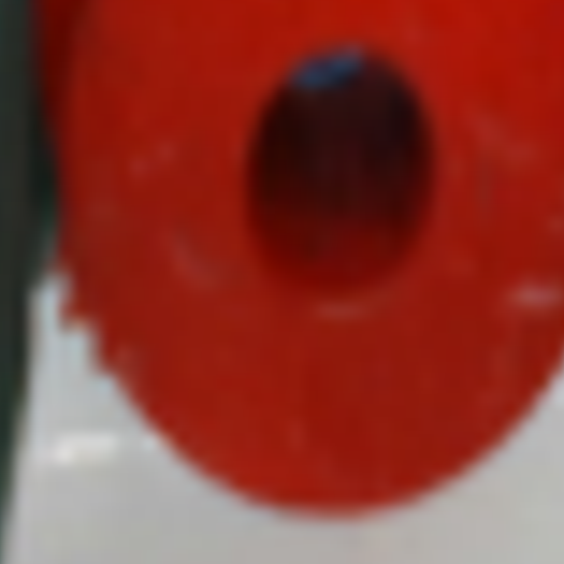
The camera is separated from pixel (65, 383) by 0.382 m.
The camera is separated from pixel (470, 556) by 0.413 m.
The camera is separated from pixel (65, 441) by 0.393 m.
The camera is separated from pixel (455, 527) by 0.408 m.
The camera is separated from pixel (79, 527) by 0.410 m.
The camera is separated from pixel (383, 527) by 0.410 m.
